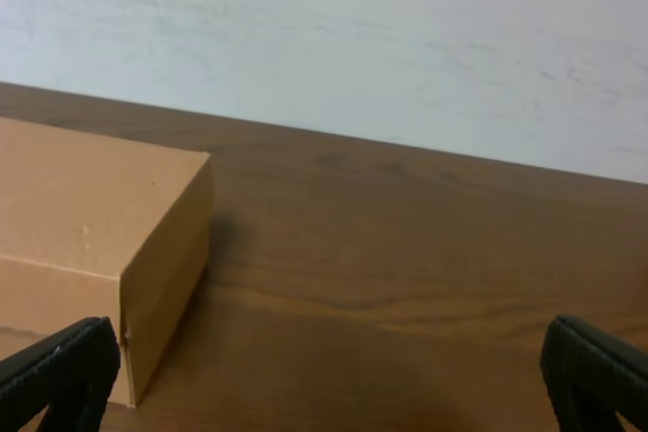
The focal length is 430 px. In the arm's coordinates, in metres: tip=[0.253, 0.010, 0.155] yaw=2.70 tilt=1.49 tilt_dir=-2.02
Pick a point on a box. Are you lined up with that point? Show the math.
Box: pixel (54, 215)
Going straight down, the gripper lands: below the image
Offset right in the image: about -0.129 m
Offset up in the image: about 0.117 m
Image right, in the arm's axes = (cos(yaw), sin(yaw)) = (cos(2.70), sin(2.70)) = (-0.904, 0.427)
Image up, in the arm's axes = (-sin(yaw), cos(yaw)) = (-0.427, -0.904)
Move = offset right * image right + offset up * image up = -0.129 * (-0.904, 0.427) + 0.117 * (-0.427, -0.904) = (0.067, -0.161) m
Goal = tip + move = (0.253, 0.010) + (0.067, -0.161) = (0.320, -0.151) m
Length of the move = sqrt(0.067^2 + (-0.161)^2) = 0.174 m
Lined up (within 0.02 m)? 0.174 >= 0.02, so no
